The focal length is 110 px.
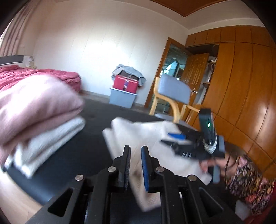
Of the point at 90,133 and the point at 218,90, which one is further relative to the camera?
the point at 218,90

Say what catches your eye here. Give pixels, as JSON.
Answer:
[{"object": "sweater", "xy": [138, 134]}]

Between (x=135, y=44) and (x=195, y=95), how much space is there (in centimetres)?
183.6

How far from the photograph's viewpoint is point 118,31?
184.2 cm

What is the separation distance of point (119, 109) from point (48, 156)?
0.40 meters

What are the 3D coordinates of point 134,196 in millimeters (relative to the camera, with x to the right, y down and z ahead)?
(-3, 130, 147)

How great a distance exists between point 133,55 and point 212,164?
2.56 metres

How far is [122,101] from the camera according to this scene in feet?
7.39

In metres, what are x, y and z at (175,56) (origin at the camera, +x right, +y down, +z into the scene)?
(1.111, -1.804, 2.486)

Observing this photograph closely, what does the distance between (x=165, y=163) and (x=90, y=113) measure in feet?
1.03

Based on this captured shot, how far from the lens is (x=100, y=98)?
2.27 meters

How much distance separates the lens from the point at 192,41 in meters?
1.81

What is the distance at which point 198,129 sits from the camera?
1.58m

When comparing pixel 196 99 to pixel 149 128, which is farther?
pixel 196 99

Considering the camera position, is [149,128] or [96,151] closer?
[96,151]

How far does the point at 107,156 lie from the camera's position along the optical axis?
217 mm

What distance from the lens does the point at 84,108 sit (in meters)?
0.40

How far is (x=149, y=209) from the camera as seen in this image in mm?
127
